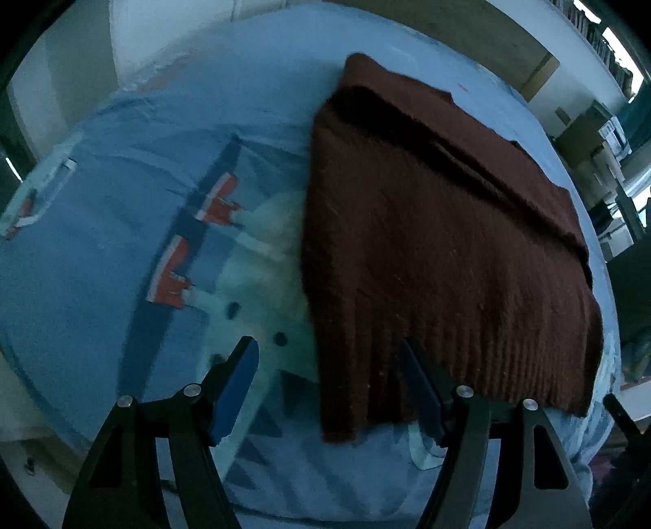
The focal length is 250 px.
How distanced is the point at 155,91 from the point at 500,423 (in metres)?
0.425

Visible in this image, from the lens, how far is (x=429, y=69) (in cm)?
46.8

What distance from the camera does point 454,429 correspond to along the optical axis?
0.061 meters

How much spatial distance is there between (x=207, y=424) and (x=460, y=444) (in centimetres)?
7.7

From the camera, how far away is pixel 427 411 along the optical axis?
7.8 cm

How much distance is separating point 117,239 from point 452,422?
0.233 meters

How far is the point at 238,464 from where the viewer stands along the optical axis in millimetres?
125

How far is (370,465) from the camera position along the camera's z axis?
14.6 cm

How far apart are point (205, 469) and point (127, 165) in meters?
0.245

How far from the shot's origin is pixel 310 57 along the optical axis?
302 millimetres

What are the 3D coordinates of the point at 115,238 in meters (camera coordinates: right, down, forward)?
(-0.167, -0.027, 0.143)

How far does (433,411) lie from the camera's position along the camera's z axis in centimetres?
7.4

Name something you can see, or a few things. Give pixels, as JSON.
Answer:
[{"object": "dark red knit sweater", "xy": [427, 227]}]

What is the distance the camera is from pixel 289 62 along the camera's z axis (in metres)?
0.281

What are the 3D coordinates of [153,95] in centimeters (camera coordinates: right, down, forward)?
(-22.0, -22.5, 19.5)
